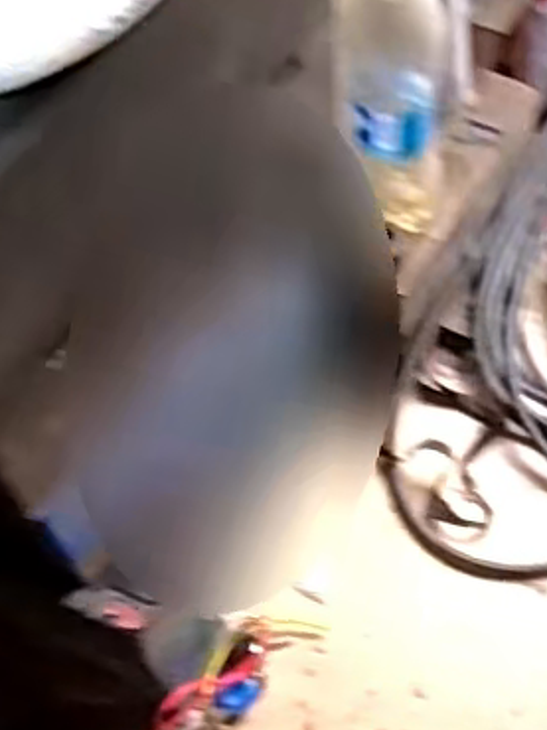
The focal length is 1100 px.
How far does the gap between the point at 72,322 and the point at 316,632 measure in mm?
391

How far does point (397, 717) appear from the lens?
30.54 inches

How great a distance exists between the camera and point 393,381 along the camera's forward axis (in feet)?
2.892

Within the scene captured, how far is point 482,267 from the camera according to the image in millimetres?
944

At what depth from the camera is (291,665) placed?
80.4 cm

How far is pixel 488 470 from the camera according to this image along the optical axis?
0.869 m

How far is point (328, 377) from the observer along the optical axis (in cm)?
84.5

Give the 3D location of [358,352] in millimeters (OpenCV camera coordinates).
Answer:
(66, -9, 858)

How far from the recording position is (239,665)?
0.785 metres

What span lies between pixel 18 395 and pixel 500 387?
19.04 inches

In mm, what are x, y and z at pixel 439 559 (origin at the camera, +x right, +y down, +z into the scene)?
(129, 151, 843)

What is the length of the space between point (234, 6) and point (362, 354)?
1.197ft

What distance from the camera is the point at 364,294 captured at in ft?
2.757

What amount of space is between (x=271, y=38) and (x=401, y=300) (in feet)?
1.075

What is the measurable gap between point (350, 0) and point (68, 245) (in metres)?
0.354

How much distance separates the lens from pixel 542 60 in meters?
1.047

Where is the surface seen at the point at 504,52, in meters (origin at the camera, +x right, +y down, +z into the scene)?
(0.216, -0.287, 1.049)
